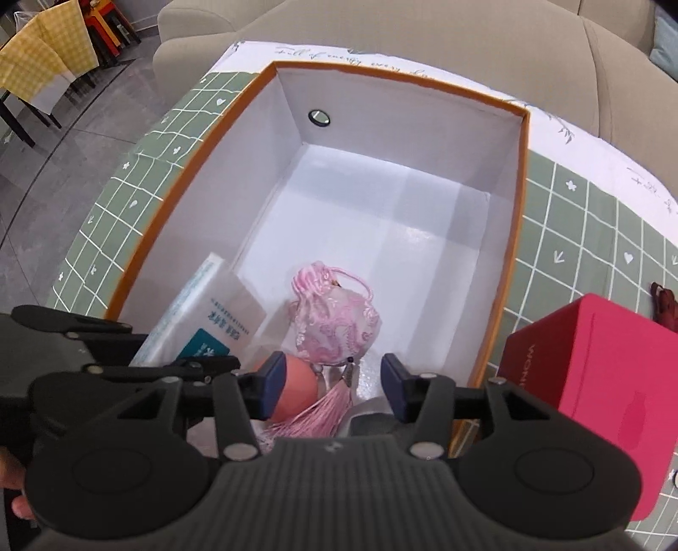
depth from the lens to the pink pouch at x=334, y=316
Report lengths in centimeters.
Around 22.8 cm.

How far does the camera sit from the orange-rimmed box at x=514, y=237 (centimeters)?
Around 14.5 cm.

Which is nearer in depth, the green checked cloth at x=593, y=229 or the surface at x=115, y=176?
The green checked cloth at x=593, y=229.

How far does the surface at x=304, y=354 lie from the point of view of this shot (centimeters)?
Around 23.1 cm.

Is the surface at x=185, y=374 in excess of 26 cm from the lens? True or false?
False.

